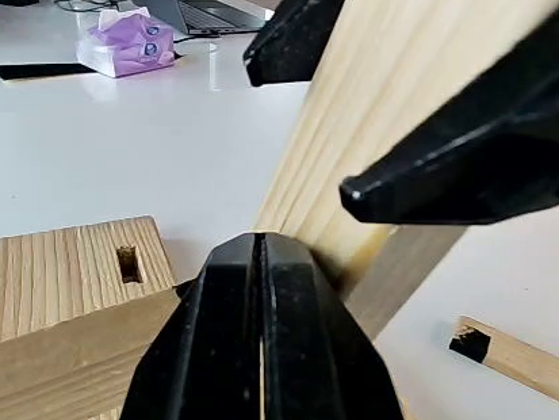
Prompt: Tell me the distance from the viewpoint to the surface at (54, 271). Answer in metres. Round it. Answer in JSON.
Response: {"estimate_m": 0.23}

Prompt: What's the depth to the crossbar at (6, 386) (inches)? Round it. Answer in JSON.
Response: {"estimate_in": 4}

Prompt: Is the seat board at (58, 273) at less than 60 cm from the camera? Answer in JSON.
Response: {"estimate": true}

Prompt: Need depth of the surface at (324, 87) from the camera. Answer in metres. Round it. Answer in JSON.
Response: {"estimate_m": 0.10}

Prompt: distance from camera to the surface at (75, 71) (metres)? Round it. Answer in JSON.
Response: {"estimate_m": 0.59}

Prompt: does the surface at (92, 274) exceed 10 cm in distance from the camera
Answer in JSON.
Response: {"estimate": true}

